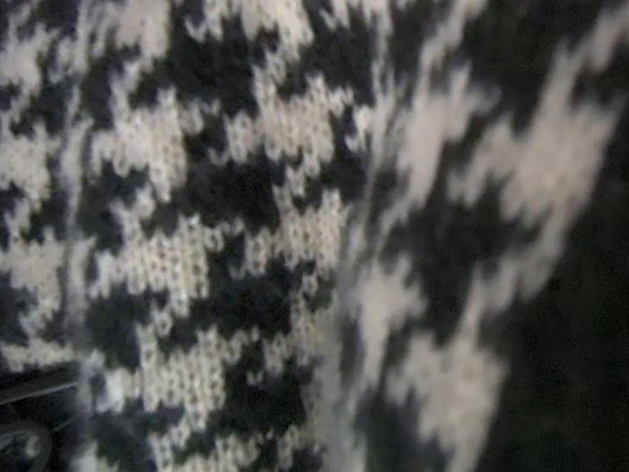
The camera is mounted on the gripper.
Q1. Can you tell how far the spot at (216, 260) is from the camera (mm)? Tell me briefly.
A1. 119 mm, roughly.

Q2. Let me know whether the spot at (99, 194) is farther from the camera than 80 mm. True or false?
A2. True

Q3. farther from camera: the spot at (223, 150) or the spot at (51, 365)? Tell me briefly.
A3. I'd go with the spot at (51, 365).

Q4. The spot at (473, 24) closer than 200 mm to the lens? True or false?
A4. True

